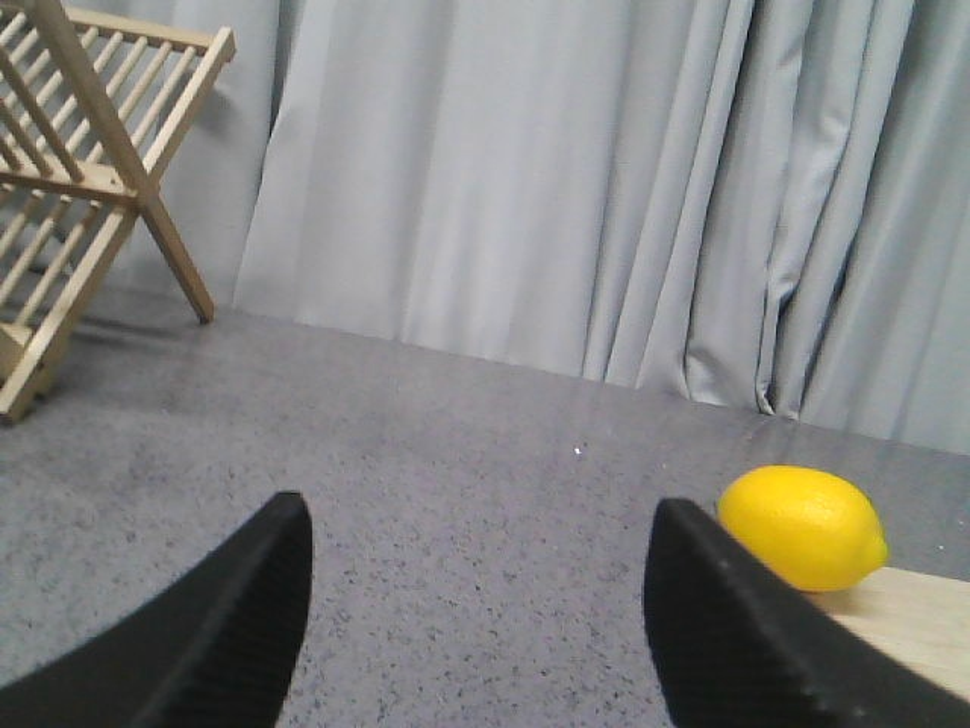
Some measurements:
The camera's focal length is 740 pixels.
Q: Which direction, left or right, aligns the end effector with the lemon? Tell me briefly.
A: Right.
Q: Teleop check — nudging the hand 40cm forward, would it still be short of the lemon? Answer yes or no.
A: no
